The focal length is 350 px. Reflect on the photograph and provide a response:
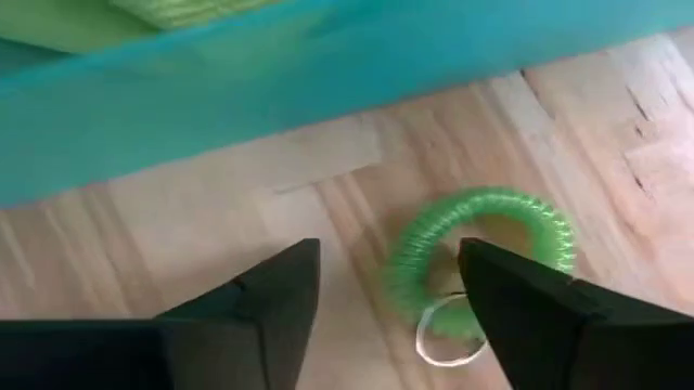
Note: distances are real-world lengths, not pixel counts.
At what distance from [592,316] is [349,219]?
71 millimetres

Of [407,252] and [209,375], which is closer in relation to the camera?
[209,375]

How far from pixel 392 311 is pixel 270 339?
0.056 m

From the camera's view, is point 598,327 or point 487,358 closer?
point 598,327

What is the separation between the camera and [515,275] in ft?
0.247

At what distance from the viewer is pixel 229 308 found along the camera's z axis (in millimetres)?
61

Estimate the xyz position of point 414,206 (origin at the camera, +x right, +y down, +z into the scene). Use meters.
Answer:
(0.021, 0.003, 0.114)

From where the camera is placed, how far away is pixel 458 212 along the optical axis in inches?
4.11

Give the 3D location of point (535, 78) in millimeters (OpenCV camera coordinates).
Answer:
(63, -40, 118)

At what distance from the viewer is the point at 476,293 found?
3.70 inches

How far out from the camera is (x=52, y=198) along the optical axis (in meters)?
0.115

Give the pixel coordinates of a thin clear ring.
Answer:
[450, 332]

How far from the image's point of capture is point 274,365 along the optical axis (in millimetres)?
67

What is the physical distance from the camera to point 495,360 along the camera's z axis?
10.9 centimetres

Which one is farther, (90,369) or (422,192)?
(422,192)

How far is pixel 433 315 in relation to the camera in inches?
4.16

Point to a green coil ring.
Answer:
(436, 222)
